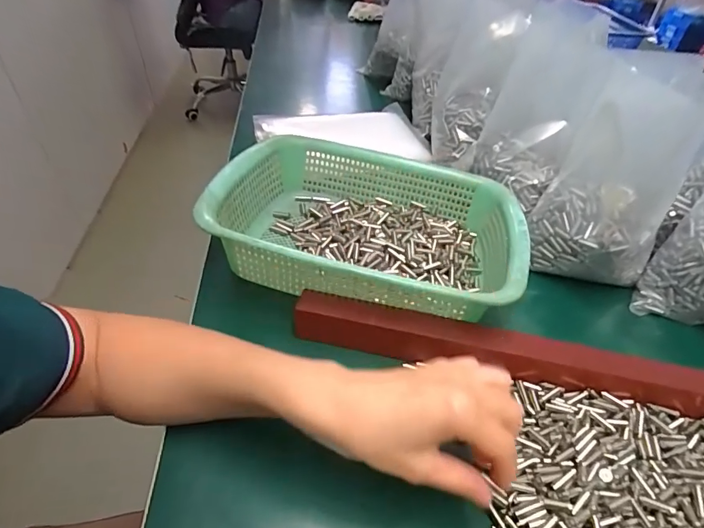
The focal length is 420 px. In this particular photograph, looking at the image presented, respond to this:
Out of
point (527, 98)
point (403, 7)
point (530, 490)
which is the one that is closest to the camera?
point (530, 490)

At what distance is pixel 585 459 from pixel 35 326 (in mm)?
377

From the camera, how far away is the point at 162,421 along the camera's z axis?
302mm

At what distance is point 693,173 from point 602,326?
0.648 ft

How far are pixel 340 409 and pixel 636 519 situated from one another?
0.215 meters

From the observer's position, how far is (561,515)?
0.265 meters

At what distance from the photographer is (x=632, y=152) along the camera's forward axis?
1.379ft

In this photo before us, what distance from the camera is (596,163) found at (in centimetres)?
44.1

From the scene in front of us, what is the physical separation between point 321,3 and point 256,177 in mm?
1301

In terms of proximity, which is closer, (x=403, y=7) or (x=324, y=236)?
(x=324, y=236)

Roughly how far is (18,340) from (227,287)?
0.691 ft

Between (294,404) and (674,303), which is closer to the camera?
(294,404)

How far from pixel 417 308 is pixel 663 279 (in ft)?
0.929

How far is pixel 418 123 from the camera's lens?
2.383ft

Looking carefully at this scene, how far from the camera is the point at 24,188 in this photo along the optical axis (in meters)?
1.528

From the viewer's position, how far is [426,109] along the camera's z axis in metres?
0.716

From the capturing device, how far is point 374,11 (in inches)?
49.07

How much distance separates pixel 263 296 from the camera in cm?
46.7

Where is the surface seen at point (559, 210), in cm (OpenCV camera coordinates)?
(22.5, -5.8, 44.3)

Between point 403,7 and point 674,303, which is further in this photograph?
point 403,7

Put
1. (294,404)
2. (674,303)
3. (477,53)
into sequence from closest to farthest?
(294,404), (674,303), (477,53)

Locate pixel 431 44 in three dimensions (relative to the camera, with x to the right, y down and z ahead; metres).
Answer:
(0.134, -0.368, 0.700)

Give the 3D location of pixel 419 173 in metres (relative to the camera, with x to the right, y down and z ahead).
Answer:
(0.082, -0.110, 0.504)
